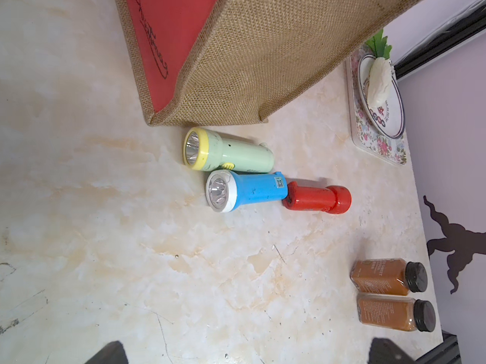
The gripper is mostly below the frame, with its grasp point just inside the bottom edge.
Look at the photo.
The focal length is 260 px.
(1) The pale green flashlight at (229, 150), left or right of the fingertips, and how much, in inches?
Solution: Left 0.8 inches
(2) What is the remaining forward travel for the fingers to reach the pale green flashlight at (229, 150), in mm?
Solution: 243 millimetres
